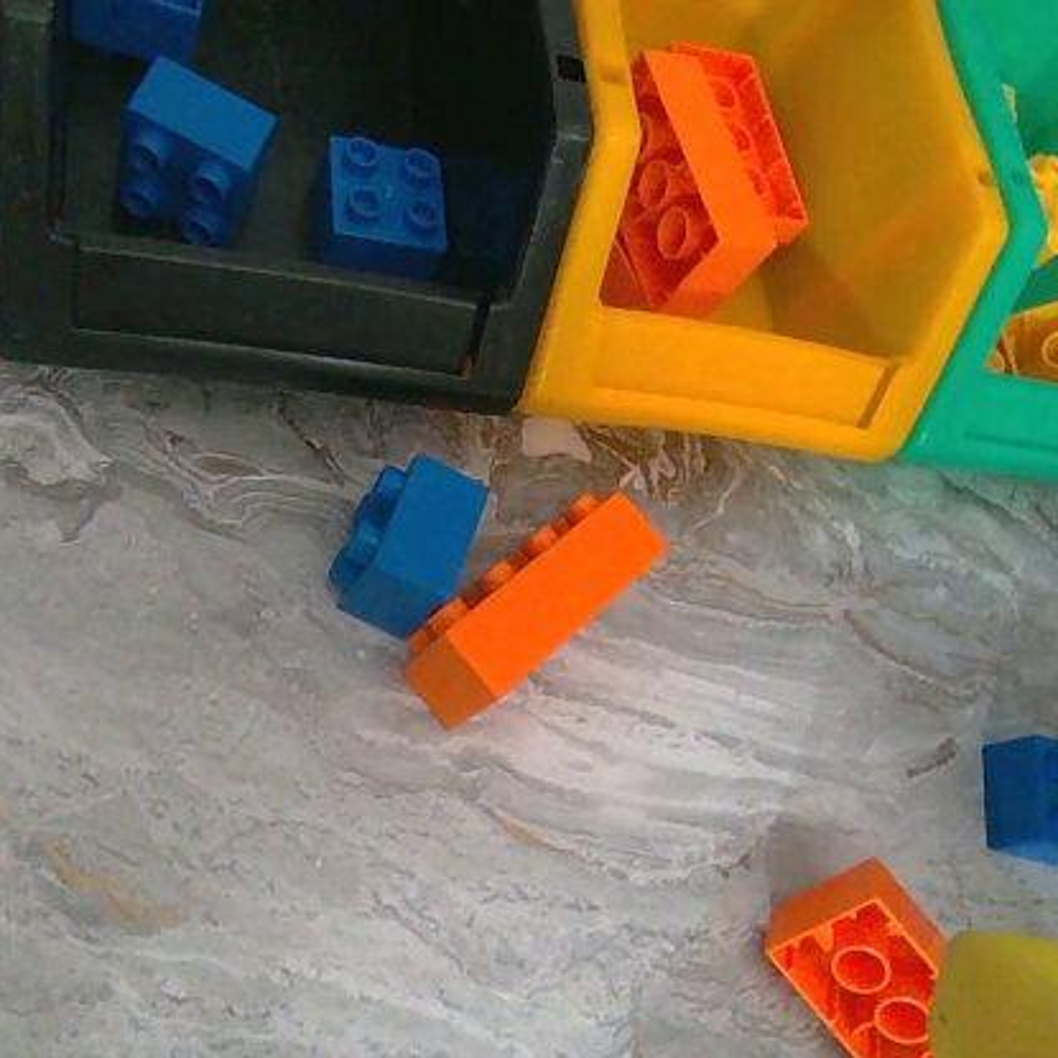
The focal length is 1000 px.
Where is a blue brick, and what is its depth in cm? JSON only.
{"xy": [411, 541], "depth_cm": 22.3}
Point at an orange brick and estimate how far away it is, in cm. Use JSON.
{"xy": [873, 982], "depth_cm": 24.0}
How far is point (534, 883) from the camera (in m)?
0.24
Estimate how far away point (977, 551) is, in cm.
33.0
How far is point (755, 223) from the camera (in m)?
0.25
